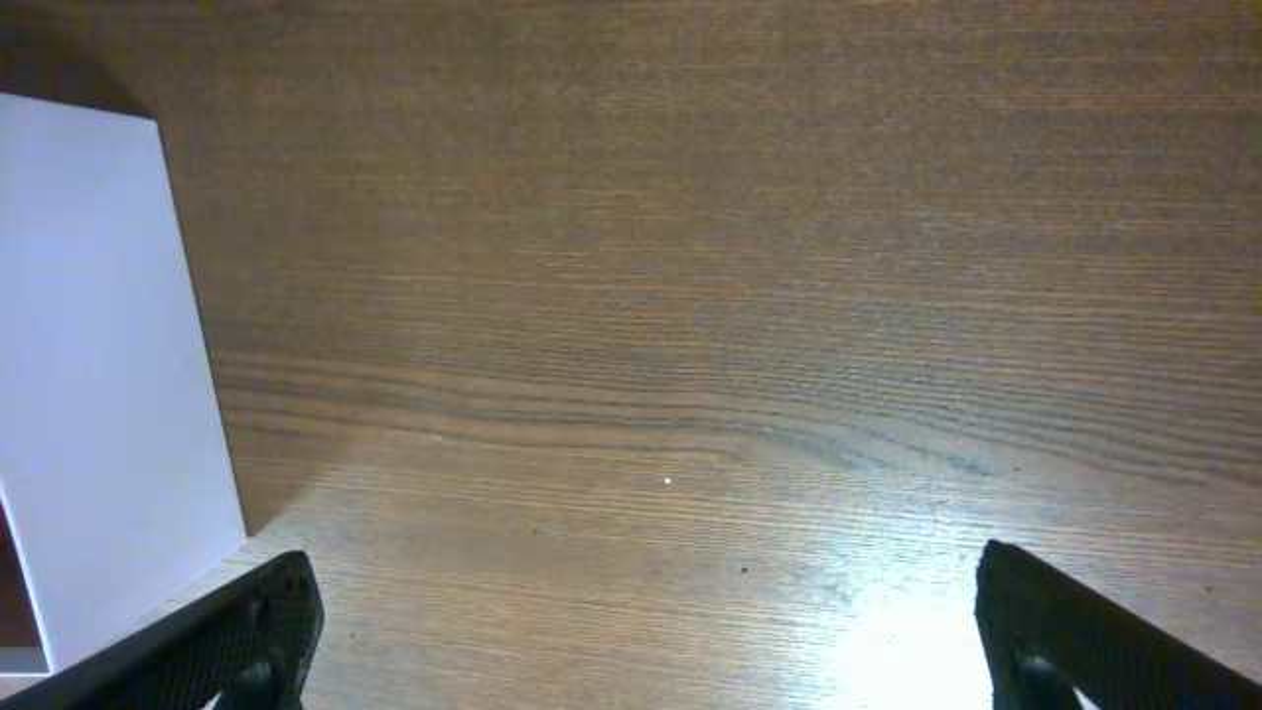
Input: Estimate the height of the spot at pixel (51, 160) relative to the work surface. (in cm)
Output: 5.2 centimeters
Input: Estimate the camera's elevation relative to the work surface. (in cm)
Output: 24.8 centimeters
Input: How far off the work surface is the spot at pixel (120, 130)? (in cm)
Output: 2.2 centimeters
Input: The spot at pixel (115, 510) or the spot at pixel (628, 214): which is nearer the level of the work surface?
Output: the spot at pixel (628, 214)
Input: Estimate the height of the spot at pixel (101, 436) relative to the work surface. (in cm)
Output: 5.8 centimeters
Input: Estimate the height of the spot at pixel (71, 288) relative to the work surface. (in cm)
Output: 5.6 centimeters
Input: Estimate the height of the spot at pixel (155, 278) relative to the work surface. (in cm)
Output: 2.1 centimeters
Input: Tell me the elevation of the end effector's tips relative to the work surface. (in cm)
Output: 16.3 centimeters
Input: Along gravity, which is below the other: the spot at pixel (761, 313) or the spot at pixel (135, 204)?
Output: the spot at pixel (761, 313)
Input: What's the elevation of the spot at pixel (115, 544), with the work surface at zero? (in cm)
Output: 6.2 centimeters
